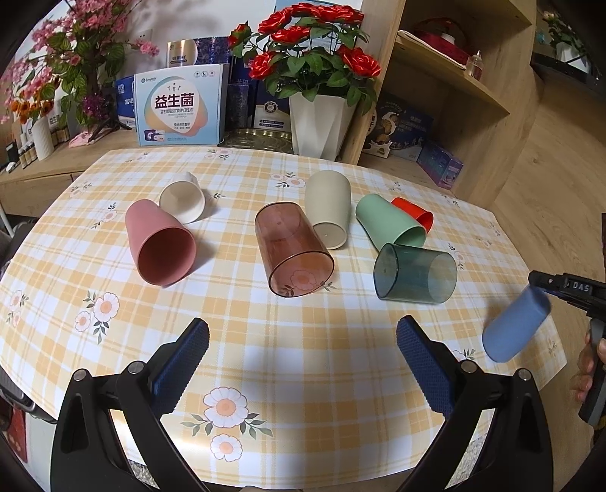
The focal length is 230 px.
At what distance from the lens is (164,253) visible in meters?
0.244

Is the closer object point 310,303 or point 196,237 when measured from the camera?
point 310,303

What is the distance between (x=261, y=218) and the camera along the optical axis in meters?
0.264

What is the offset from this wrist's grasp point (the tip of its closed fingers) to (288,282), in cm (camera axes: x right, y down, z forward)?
(-1.4, -0.3, 11.1)

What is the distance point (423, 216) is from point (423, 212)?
0.028 meters

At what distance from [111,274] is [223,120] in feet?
1.756

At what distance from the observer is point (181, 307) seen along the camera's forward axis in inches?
8.70

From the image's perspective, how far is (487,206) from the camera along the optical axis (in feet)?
2.039

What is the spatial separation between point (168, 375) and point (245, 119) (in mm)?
783

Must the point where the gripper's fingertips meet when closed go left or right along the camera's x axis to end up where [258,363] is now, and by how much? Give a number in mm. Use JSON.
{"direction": "left", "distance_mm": 40}

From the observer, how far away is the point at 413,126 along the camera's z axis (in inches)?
28.06

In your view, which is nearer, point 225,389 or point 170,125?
point 225,389

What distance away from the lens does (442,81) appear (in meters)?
0.577

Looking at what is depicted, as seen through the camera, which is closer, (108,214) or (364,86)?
(108,214)

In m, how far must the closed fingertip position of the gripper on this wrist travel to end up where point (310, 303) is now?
0.131

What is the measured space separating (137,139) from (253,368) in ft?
2.645

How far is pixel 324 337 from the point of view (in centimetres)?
23.2

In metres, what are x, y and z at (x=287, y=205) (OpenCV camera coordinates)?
(-0.017, -0.054, 0.271)

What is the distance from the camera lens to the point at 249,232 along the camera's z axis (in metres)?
0.321

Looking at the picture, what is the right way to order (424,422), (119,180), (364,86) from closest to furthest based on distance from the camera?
(424,422) → (119,180) → (364,86)

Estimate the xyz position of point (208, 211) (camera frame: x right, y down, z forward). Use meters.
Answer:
(-0.143, -0.061, 0.336)

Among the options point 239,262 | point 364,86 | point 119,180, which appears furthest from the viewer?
point 364,86

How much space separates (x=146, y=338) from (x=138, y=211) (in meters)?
0.147

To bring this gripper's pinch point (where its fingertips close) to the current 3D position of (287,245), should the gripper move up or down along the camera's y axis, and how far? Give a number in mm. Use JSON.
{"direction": "up", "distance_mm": 41}

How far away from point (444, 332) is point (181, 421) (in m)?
0.321

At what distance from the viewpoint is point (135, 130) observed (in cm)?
64.7

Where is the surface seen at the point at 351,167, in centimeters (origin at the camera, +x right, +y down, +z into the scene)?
(12.2, -20.2, 53.0)
